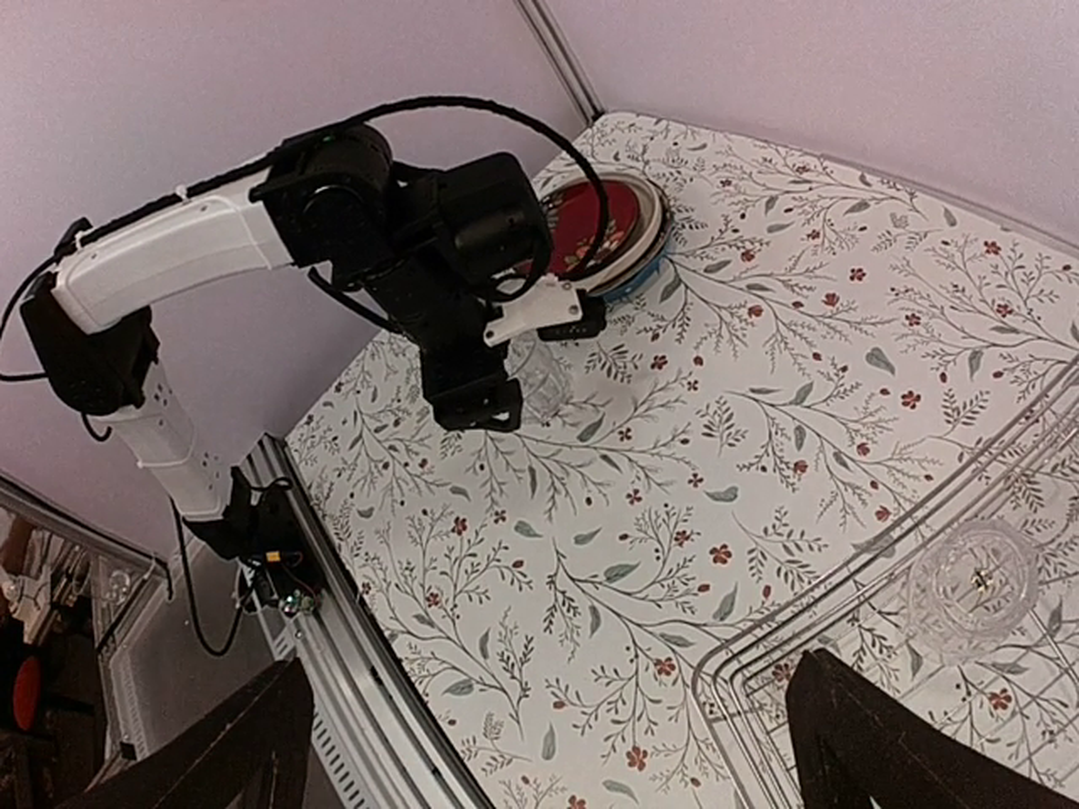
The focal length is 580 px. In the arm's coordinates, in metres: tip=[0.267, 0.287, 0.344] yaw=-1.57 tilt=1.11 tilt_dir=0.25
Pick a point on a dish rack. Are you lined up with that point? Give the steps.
Dish rack: at (1036, 467)
Going straight down, the gripper lands at: (766, 720)
Error right in the picture ≈ 0.244 m
Error up in the picture ≈ 0.127 m
Picture right, in the arm's axes = (cos(yaw), sin(yaw)) = (cos(-1.57), sin(-1.57)) = (0.001, -1.000)
Picture up, in the arm's axes = (-sin(yaw), cos(yaw)) = (1.000, 0.001)
Move = error right × picture right + error up × picture up = 0.244 × (0.001, -1.000) + 0.127 × (1.000, 0.001) = (0.127, -0.244) m
Target = tip + move = (0.267, 0.287) + (0.127, -0.244) = (0.394, 0.043) m
Distance to move = √(0.127² + (-0.244)²) = 0.275 m
Lined up (within 0.02 m)? 0.275 ≥ 0.02, so no
